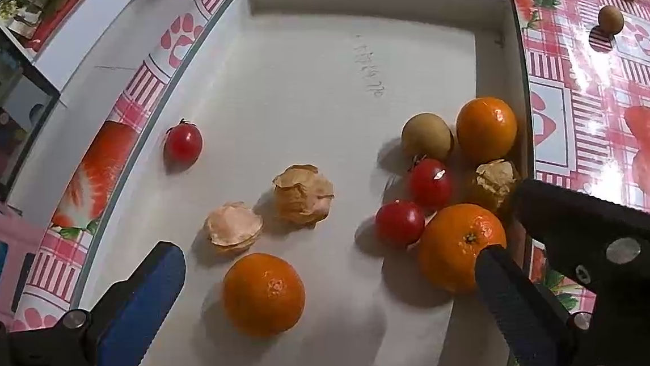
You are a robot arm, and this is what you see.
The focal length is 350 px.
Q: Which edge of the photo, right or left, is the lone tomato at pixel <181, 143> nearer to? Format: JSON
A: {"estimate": "left"}
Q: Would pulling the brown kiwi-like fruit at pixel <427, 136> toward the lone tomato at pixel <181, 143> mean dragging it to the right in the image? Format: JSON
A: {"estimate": "no"}
